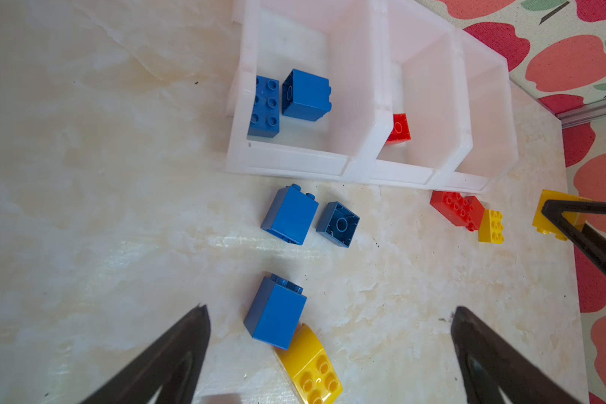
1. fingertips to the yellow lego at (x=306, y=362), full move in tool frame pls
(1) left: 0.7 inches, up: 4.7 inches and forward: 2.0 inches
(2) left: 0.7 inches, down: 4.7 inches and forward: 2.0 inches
(2) left: 0.7 inches, down: 4.7 inches and forward: 2.0 inches
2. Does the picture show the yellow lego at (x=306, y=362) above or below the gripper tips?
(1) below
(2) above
(1) below
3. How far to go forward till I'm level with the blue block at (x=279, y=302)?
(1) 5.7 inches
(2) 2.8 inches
(2) 2.8 inches
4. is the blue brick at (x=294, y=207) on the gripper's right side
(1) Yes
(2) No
(2) No
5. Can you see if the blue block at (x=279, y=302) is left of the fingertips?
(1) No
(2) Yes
(2) Yes
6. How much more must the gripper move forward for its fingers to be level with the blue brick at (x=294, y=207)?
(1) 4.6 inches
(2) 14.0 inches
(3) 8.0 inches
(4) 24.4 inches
(1) 4.6 inches
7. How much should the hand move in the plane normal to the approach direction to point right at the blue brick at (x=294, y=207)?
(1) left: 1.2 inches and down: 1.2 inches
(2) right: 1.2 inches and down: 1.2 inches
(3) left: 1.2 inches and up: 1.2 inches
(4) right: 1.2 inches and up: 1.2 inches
(1) left: 1.2 inches and down: 1.2 inches
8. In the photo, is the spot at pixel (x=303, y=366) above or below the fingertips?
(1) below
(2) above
(1) below
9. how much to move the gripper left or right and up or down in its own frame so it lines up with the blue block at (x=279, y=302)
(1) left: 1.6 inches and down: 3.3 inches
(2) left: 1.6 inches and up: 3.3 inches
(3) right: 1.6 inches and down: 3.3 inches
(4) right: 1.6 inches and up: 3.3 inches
(1) left: 1.6 inches and down: 3.3 inches
